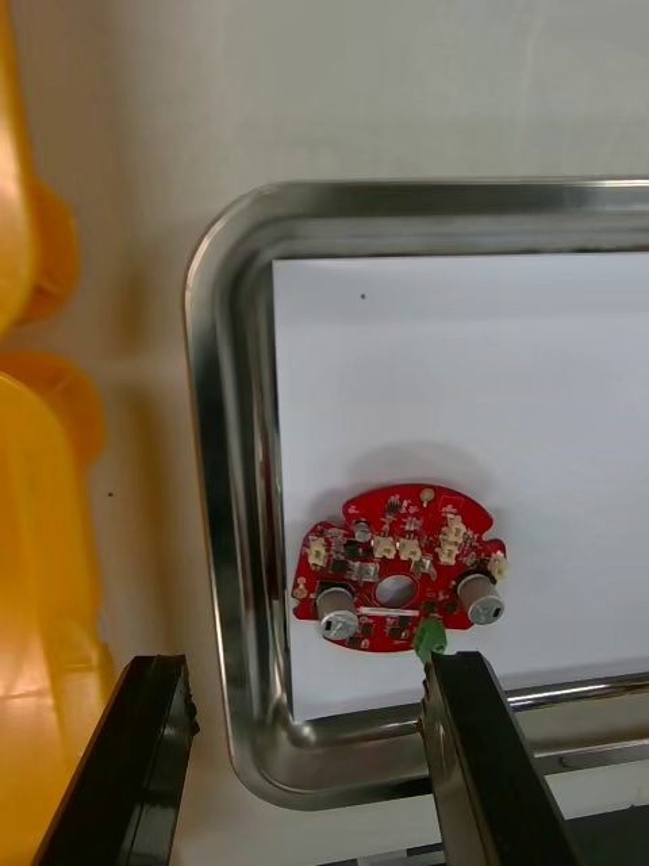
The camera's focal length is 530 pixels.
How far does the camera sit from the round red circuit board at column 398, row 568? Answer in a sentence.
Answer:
The range from the camera to the round red circuit board at column 398, row 568 is 22.8 cm.
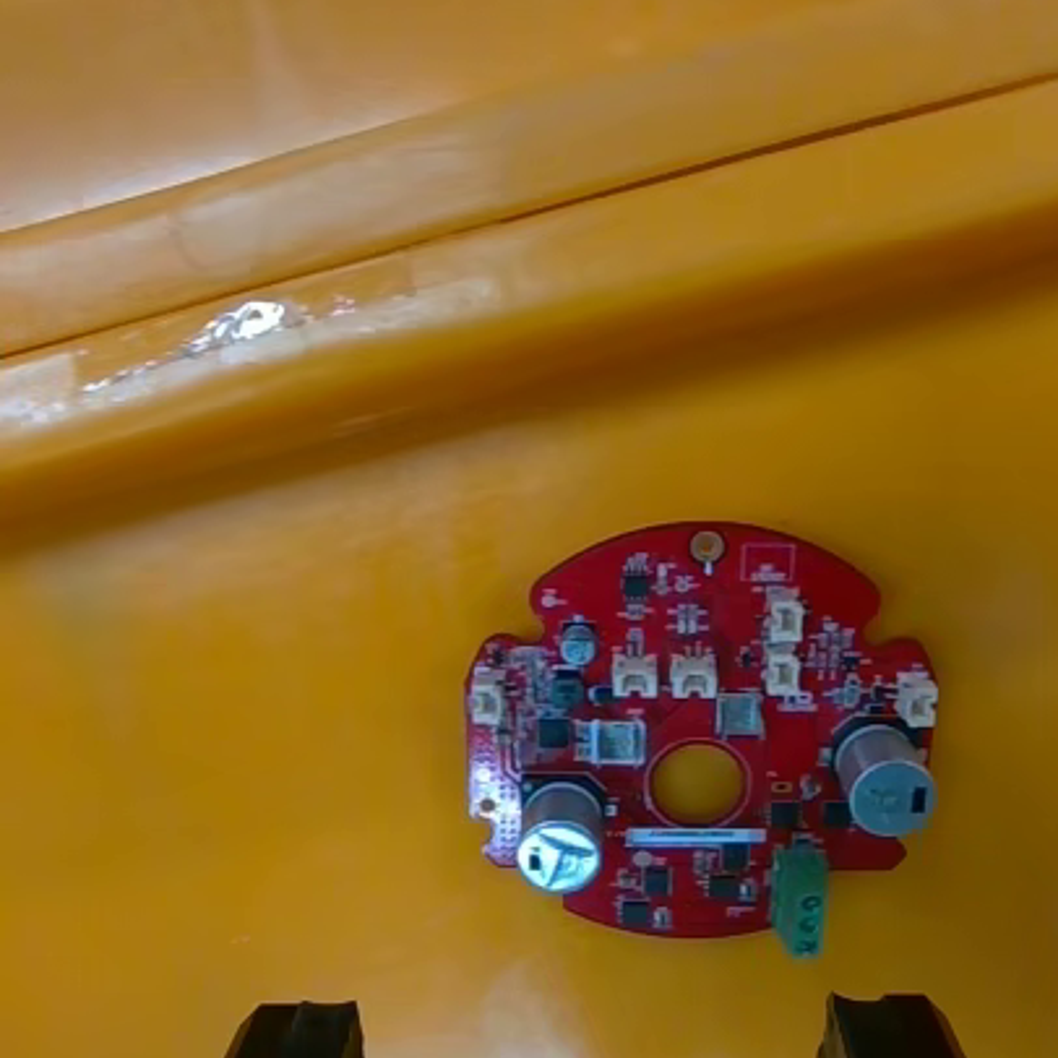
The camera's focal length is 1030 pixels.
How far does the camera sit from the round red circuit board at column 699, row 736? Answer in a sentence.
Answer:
The range from the camera to the round red circuit board at column 699, row 736 is 19.9 cm.
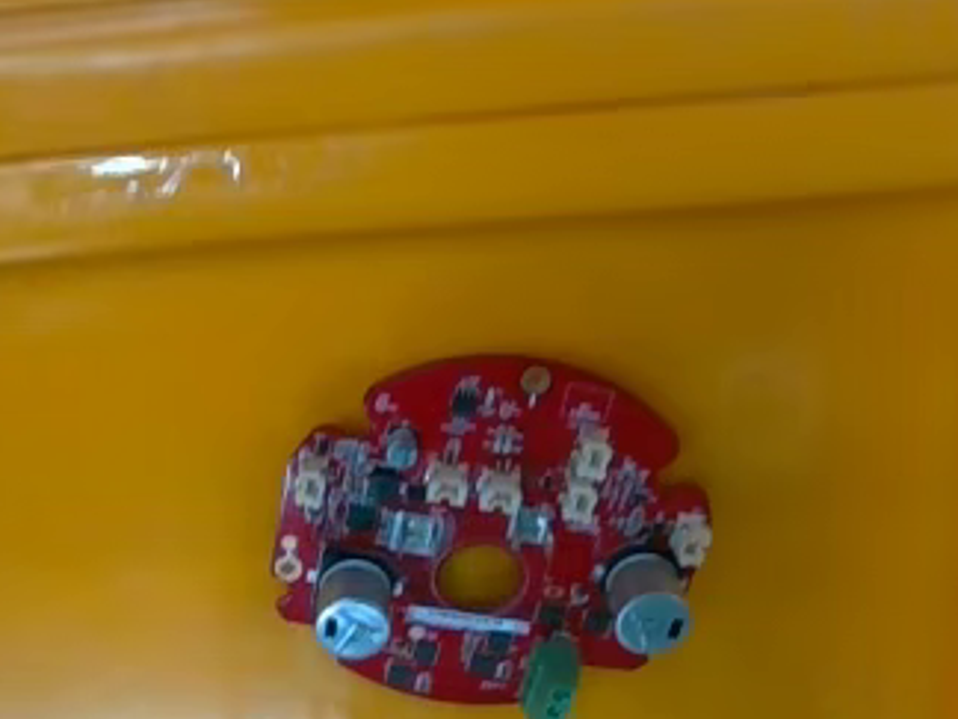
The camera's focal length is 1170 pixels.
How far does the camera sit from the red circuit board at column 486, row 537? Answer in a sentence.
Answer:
The range from the camera to the red circuit board at column 486, row 537 is 24.8 cm.
